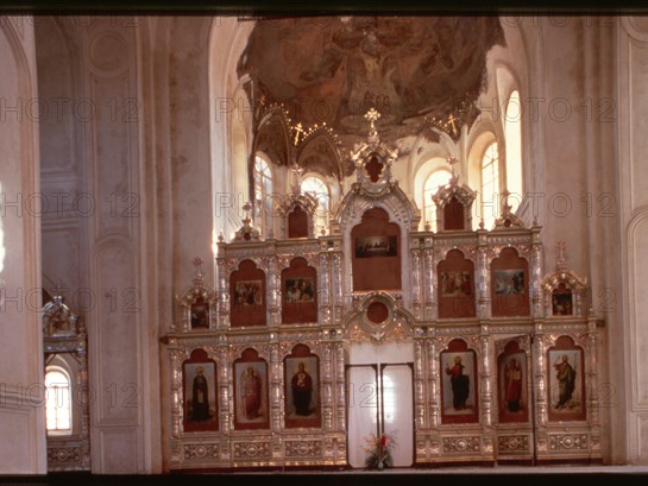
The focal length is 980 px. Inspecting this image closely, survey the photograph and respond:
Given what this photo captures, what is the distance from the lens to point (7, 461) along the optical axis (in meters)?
13.0

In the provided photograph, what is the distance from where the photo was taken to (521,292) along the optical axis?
23.7 m

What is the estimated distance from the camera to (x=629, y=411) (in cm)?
2159

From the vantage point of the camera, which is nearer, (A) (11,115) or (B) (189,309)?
(A) (11,115)

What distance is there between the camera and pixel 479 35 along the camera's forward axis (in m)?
30.4

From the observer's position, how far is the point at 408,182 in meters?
38.7

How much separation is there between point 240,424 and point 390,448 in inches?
144

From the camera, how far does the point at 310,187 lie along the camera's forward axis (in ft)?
128

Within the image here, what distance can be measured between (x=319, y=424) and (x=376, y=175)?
6253 millimetres

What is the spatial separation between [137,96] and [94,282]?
4.72m

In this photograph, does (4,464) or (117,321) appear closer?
(4,464)

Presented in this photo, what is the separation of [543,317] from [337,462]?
5.96 metres

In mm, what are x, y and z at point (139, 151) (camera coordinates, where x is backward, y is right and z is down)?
(-24271, -4534, -2252)

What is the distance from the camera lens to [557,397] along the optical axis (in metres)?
23.0

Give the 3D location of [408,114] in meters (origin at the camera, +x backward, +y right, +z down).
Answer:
(-36.04, 3.09, -4.70)

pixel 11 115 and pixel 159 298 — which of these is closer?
pixel 11 115

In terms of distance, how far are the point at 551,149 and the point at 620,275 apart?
386cm

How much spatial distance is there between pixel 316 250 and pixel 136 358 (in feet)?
16.6

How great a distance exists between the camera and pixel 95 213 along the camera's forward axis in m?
24.0

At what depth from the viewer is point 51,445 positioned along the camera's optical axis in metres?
23.2

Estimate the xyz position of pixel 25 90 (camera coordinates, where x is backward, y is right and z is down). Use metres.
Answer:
(-14.73, -4.45, -2.27)
